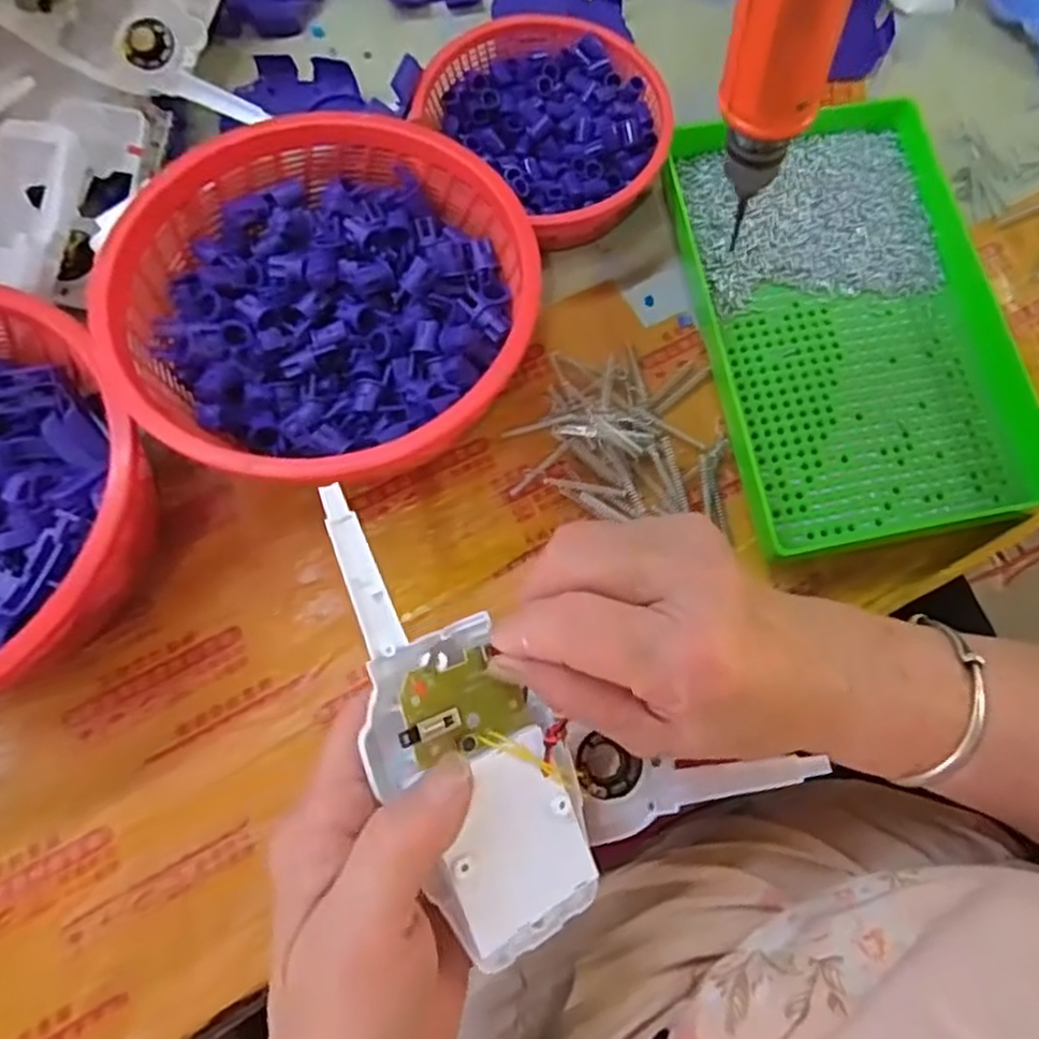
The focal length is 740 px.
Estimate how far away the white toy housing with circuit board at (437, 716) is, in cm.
25.0
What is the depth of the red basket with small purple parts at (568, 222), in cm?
41.3
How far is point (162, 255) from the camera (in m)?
0.315
